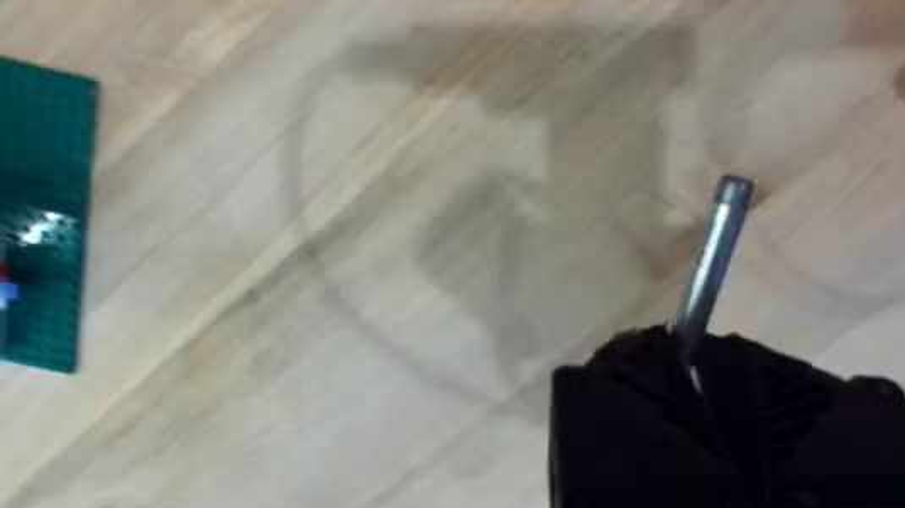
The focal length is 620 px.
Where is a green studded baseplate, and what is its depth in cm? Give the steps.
Location: (46, 97)
Edges: (49, 70), (49, 368)
Apparent size = 368 − 70 = 298 px
Real size ≈ 15.9 cm
Distance from the camera = focal length × real size / apparent size = 620 × 15.9 / 298 = 33.1 cm
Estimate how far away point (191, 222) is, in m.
0.325
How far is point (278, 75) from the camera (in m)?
0.307
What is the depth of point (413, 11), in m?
0.299
